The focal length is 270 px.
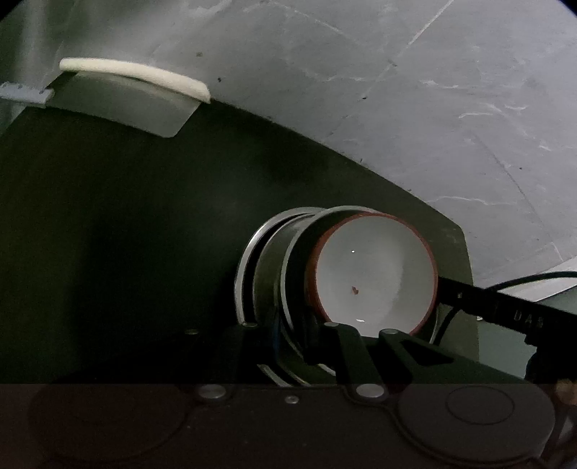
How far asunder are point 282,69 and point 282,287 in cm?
23.8

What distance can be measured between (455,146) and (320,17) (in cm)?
24.2

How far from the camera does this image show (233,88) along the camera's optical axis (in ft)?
0.910

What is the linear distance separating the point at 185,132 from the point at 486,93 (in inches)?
13.84

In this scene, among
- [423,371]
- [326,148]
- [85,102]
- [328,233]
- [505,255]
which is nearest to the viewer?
[423,371]

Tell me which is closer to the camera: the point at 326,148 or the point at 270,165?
the point at 270,165

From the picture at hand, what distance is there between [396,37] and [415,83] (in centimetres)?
6.1

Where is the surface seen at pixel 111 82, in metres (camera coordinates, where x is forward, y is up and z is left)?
(0.224, 0.199, 0.214)

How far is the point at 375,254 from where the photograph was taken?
0.615ft

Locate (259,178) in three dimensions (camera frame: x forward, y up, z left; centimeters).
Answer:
(27.1, 7.1, 3.1)

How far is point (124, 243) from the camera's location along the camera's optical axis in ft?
0.604

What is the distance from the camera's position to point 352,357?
7.8 centimetres

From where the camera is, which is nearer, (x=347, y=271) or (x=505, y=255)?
(x=347, y=271)

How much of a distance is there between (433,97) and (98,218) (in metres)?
0.365

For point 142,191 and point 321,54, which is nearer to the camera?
point 142,191

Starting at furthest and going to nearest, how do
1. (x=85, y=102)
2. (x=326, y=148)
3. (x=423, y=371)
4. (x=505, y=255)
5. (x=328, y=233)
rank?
(x=505, y=255), (x=326, y=148), (x=85, y=102), (x=328, y=233), (x=423, y=371)

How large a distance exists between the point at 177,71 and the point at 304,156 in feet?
0.631

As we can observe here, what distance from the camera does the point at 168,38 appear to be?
0.211 metres

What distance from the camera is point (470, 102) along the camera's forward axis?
0.236m

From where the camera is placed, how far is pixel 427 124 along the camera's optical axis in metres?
0.283

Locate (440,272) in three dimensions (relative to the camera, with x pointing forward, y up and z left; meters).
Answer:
(0.357, -0.036, -0.224)

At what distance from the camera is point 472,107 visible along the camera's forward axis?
0.241 meters

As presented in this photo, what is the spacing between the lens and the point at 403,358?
7.4cm
